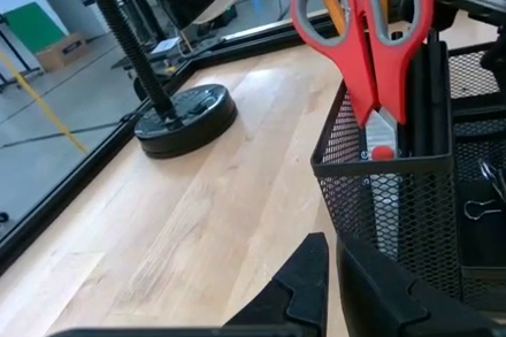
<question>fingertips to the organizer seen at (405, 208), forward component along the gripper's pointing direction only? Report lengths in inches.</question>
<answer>1.7 in</answer>
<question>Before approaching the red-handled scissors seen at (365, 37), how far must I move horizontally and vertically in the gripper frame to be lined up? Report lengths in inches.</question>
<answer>right by 1.0 in, up by 2.3 in</answer>
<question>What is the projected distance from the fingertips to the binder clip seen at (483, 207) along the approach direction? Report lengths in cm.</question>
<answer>11.1 cm</answer>
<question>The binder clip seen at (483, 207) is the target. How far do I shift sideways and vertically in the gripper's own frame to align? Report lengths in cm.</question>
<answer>right by 10.6 cm, down by 3.9 cm</answer>
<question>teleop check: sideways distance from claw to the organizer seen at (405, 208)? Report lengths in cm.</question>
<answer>right by 3.6 cm</answer>
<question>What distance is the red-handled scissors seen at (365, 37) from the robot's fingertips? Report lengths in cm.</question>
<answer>12.3 cm</answer>
